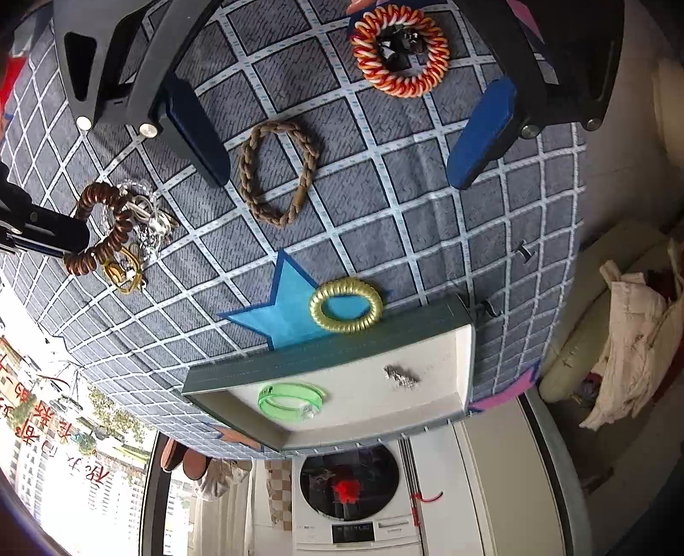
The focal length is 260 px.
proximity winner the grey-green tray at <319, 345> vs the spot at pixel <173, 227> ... The spot at pixel <173, 227>
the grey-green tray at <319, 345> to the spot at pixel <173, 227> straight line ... 15.0cm
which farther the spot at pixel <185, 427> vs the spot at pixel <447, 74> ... The spot at pixel <185, 427>
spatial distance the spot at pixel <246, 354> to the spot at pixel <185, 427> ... 32.8cm
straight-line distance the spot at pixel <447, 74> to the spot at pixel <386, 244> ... 11.9cm
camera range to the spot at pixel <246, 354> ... 23.4cm
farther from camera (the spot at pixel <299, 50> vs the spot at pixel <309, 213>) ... The spot at pixel <309, 213>
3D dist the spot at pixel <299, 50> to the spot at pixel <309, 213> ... 9.8cm
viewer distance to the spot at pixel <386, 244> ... 17.6cm
